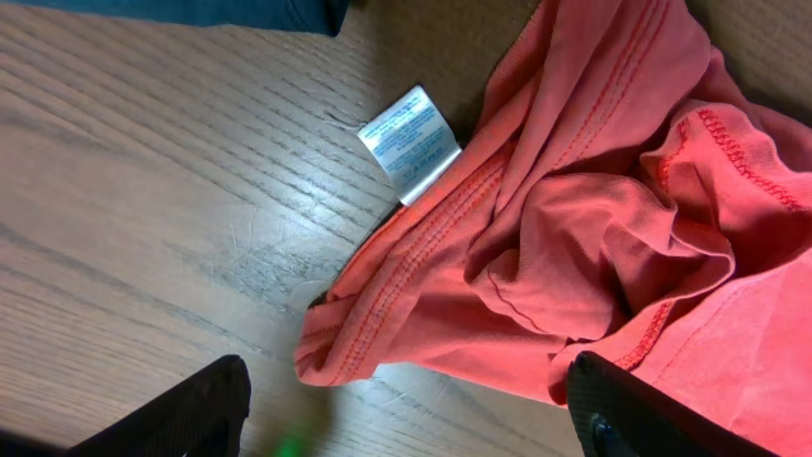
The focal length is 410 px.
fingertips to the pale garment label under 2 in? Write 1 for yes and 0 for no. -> 0
